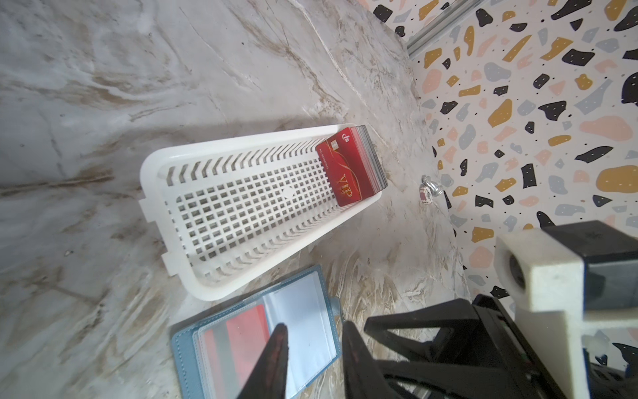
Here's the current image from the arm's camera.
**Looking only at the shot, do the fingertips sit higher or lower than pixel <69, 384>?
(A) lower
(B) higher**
B

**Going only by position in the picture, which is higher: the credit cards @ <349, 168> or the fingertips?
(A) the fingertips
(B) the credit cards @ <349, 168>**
B

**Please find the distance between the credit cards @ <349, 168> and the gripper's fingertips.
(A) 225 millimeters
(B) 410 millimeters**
A

